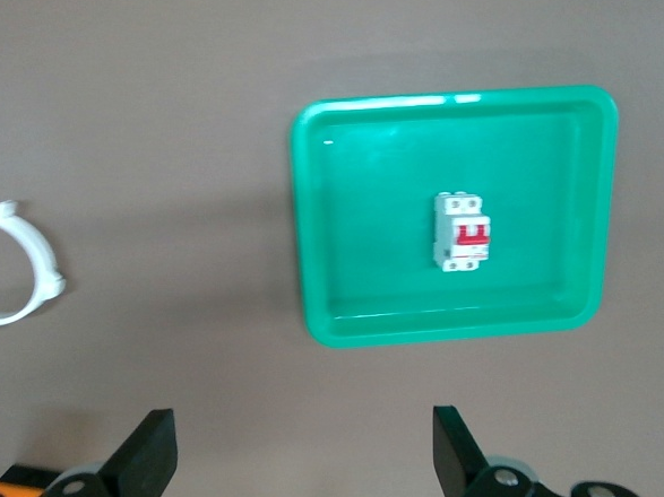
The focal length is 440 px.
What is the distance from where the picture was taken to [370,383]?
0.528 metres

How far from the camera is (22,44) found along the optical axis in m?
0.425

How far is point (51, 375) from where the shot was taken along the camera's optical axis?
1.661 feet

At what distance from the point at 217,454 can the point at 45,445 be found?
0.208m

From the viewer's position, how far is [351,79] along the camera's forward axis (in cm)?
44.7

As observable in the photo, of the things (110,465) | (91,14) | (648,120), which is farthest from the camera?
(648,120)

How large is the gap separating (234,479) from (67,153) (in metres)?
0.433

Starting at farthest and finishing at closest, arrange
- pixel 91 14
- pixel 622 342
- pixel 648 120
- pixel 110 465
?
1. pixel 622 342
2. pixel 648 120
3. pixel 91 14
4. pixel 110 465

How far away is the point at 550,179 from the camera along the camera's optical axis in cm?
48.1

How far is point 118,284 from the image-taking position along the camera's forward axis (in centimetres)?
48.5

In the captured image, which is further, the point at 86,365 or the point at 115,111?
the point at 86,365

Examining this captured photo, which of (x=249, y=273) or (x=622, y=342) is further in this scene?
(x=622, y=342)

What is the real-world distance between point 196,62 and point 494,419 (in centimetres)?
54.0

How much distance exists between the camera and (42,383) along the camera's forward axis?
508 mm

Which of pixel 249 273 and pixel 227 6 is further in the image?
pixel 249 273

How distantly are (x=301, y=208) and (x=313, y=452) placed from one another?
1.033 ft

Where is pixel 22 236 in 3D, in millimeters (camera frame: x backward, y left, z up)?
(-448, 319, 12)

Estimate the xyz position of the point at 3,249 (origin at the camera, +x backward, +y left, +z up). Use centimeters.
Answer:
(-47.0, 35.5, -0.1)

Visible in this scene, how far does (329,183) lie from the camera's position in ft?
1.544

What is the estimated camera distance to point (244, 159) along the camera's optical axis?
0.461 metres

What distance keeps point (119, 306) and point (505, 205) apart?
447mm

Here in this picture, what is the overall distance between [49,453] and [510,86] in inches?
26.95

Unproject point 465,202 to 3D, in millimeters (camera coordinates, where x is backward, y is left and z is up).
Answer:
(-442, -135, 46)
